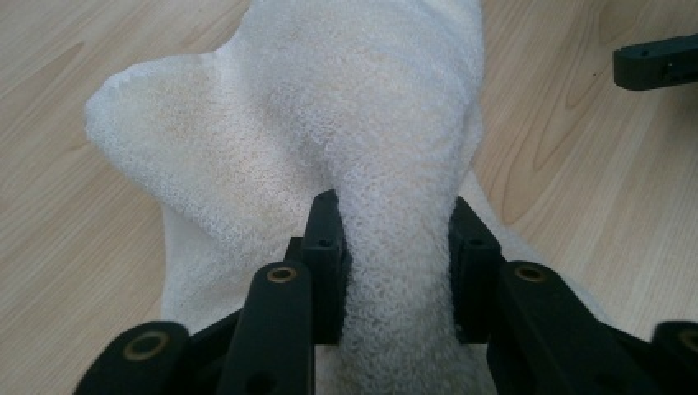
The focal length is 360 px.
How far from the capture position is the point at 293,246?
0.289ft

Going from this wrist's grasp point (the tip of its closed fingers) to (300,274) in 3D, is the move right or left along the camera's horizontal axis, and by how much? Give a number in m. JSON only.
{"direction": "left", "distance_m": 0.019}

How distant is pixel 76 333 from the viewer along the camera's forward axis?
172mm

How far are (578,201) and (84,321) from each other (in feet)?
0.875

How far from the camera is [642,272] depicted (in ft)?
0.619

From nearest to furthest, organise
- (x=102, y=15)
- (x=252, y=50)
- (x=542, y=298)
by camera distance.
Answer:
(x=542, y=298) → (x=252, y=50) → (x=102, y=15)

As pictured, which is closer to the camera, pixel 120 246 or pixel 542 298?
pixel 542 298

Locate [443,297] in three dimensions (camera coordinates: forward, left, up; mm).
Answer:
(79, -21, -22)

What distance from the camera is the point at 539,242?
0.192 m

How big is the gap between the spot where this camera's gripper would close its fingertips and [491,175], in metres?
0.117

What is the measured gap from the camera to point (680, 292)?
0.611 feet

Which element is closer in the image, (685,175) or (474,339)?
(474,339)

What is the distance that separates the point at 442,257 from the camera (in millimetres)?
81

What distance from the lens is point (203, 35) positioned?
0.744 feet

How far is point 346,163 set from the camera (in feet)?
0.291

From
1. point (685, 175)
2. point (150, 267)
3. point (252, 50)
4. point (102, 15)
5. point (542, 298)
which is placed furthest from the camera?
point (102, 15)

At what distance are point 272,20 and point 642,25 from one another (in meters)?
0.261

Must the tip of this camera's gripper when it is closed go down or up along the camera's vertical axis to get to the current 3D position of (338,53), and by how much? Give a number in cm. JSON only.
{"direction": "up", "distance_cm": 4.6}

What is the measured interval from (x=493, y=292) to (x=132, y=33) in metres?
0.258

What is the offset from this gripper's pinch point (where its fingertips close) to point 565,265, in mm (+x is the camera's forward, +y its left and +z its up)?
(75, -105, -29)

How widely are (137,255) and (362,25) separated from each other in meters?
0.162

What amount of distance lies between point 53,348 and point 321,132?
0.178 metres

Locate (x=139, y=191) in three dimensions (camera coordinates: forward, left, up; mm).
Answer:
(194, 115, 3)

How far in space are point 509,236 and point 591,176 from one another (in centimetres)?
6.5

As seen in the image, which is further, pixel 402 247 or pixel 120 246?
pixel 120 246

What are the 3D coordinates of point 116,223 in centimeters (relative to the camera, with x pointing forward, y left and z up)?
(18.9, 12.4, -1.3)

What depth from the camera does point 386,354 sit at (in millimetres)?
74
